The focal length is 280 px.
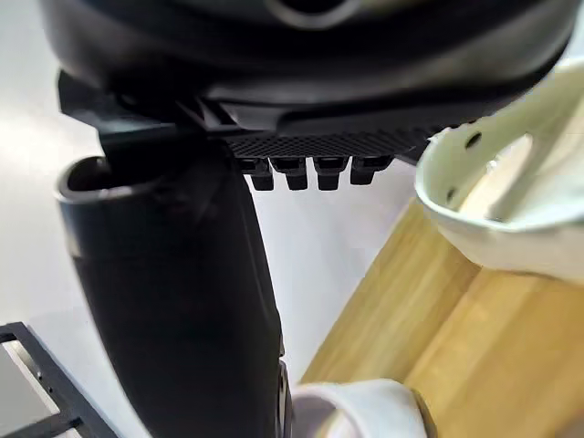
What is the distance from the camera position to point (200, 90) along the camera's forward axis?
0.051 meters

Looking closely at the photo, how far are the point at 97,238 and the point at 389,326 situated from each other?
0.198 m

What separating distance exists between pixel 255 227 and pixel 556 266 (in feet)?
0.411

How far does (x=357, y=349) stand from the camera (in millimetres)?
204

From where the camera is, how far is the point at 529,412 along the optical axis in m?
0.110

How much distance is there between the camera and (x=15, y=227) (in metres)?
0.554

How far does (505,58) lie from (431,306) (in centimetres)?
17.3

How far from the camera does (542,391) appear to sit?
0.110 m

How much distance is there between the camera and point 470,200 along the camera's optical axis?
0.450ft

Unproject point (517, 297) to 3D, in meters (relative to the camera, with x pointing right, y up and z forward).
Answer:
(0.122, -0.041, 0.151)

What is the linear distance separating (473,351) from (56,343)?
1.982 feet

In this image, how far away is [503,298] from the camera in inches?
6.25

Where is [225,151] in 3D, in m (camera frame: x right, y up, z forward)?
(-0.016, 0.016, 0.061)

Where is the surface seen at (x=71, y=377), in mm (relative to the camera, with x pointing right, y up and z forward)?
(-356, -240, 420)

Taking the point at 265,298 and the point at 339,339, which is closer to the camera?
the point at 265,298

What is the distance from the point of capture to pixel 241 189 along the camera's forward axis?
6.1 cm

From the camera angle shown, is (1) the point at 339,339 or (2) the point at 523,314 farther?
(1) the point at 339,339

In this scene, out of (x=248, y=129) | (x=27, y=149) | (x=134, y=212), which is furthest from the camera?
(x=27, y=149)

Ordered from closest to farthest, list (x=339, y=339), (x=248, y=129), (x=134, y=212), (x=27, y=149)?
1. (x=134, y=212)
2. (x=248, y=129)
3. (x=339, y=339)
4. (x=27, y=149)

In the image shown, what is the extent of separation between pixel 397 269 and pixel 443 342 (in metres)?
0.055

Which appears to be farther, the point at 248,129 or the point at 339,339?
the point at 339,339

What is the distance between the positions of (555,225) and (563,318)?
0.195ft

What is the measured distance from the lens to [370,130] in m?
0.065
